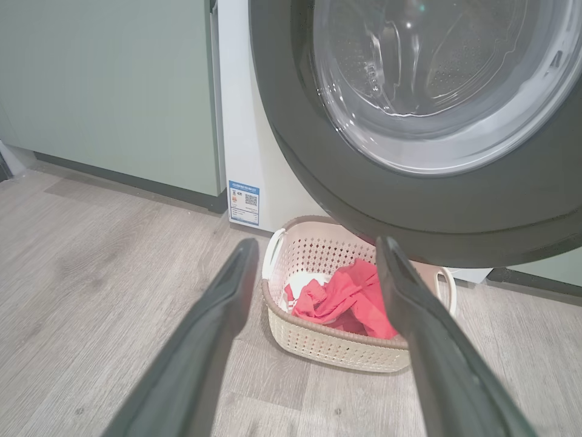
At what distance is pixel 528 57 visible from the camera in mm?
378

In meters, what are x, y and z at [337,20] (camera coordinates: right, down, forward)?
(0.068, -0.290, 0.436)

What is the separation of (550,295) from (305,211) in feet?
2.204

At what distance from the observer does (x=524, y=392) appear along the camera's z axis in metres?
0.488

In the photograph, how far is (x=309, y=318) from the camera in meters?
0.474

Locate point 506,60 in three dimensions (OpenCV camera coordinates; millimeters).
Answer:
(310, -230, 395)

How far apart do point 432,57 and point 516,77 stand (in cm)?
12.6

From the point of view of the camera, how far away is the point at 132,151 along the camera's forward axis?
698 mm

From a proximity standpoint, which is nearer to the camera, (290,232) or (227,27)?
(227,27)

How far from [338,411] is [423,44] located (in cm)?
59.0

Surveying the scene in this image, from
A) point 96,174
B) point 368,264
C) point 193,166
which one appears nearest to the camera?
point 368,264

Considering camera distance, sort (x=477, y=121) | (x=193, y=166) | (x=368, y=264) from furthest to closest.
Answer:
(x=193, y=166) > (x=368, y=264) > (x=477, y=121)

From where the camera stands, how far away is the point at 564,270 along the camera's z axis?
569 millimetres

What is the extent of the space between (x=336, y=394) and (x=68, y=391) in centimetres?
42.1

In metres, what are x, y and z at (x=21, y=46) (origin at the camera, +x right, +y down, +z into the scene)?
(-0.521, -0.333, 0.613)

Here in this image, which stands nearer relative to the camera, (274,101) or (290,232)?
(274,101)

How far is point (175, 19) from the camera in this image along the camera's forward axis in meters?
0.495

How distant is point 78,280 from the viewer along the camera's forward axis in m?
0.629

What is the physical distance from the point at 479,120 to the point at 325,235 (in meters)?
0.337

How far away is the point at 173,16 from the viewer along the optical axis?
1.619 feet

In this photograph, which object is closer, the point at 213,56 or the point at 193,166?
the point at 213,56

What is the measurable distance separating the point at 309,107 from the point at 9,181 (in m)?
0.874

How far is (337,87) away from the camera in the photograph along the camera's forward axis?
0.483 m
